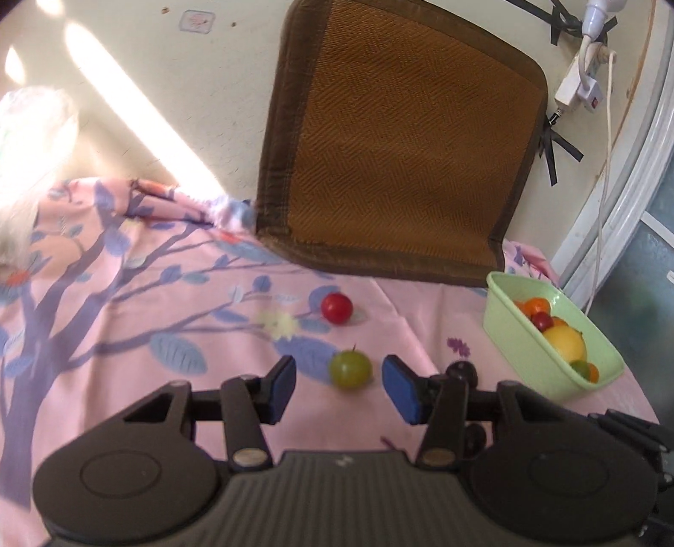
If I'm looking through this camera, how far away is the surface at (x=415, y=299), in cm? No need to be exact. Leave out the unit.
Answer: 32
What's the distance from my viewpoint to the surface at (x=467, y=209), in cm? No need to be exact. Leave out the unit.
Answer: 43
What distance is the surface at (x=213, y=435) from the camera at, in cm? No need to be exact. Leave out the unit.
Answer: 14
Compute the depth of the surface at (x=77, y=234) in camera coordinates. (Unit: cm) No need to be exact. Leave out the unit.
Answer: 23
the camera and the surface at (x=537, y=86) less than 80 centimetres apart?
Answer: Yes.
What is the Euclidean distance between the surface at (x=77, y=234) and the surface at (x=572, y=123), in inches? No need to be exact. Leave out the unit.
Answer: 29
